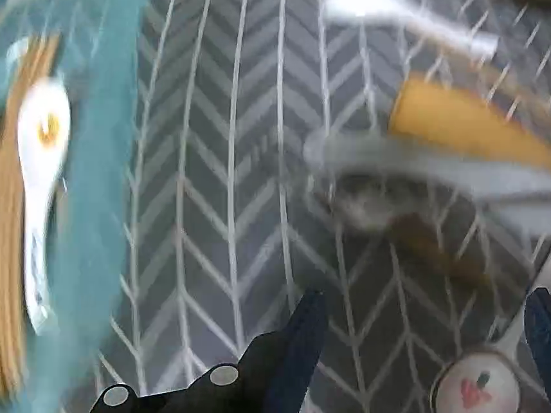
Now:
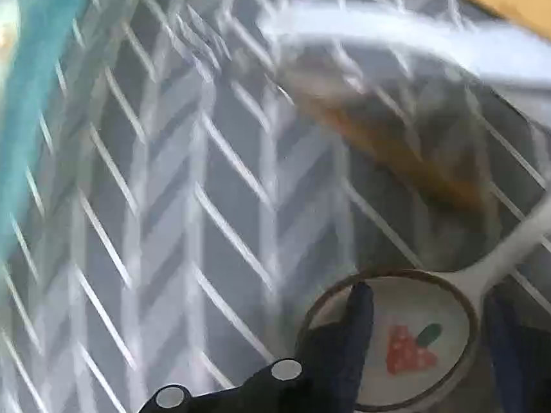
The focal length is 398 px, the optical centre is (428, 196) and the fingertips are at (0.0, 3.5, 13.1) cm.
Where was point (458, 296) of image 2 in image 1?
[499, 355]
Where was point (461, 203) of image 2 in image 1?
[478, 282]
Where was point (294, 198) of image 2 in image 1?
[362, 285]
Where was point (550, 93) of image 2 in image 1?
[529, 200]
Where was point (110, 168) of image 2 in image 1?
[201, 261]
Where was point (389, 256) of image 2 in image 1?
[433, 327]
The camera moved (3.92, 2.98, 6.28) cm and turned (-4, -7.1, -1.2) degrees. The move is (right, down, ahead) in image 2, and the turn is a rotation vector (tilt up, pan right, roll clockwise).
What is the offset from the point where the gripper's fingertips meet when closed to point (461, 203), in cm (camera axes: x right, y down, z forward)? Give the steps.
Match in image 1: (478, 282)
Lens distortion: small
Corrected for the turn = (478, 282) rotated by (4, 7.1, 1.2) degrees = (527, 256)
Parallax in x = 527 - 461 = 66 px
Pixels from centre = 527 - 428 = 99 px
Depth = (focal length * move right - pixels from centre * move ahead) / parallax = (398 * 3.92 - 99 * 6.28) / 66 = (1560.16 - 621.72) / 66 = 938.44 / 66 = 14.2 cm
Right of the camera = (x - centre x) * depth / focal length = (461 - 428) * 14.2 / 398 = 1.2 cm
Down from the camera = (y - centre y) * depth / focal length = (203 - 196) * 14.2 / 398 = 0.2 cm
From the fingertips = (right, down, depth) - fingertips = (1.2, 0.2, 14.2) - (0.0, 3.5, 13.1) = (1.2, -3.3, 1.1) cm
If I closed now, would that point be between the fingertips? no
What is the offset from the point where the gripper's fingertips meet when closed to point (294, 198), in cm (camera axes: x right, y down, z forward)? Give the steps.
Match in image 1: (362, 285)
Lens distortion: small
Corrected for the turn = (362, 285) rotated by (4, 7.1, 1.2) degrees = (411, 254)
Parallax in x = 411 - 294 = 117 px
Pixels from centre = 411 - 428 = -17 px
Depth = (focal length * move right - pixels from centre * move ahead) / parallax = (398 * 3.92 - (-17) * 6.28) / 117 = (1560.16 - (-106.76)) / 117 = 1666.92 / 117 = 14.2 cm
Right of the camera ≈ -5.0 cm
Down from the camera ≈ 0.1 cm
From the fingertips = (right, down, depth) - fingertips = (-5.0, 0.1, 14.2) - (0.0, 3.5, 13.1) = (-5.0, -3.4, 1.1) cm
If I closed now, would that point be between the fingertips? no
